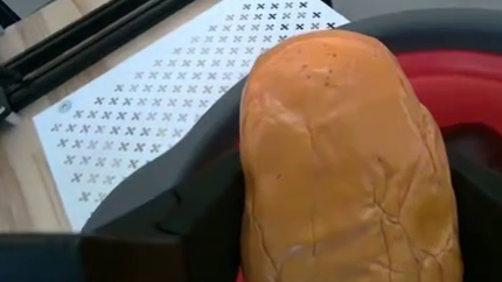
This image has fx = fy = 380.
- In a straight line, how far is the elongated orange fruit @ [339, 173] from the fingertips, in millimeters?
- The distance from the fingertips to the elongated orange fruit @ [339, 173] is 33 mm.
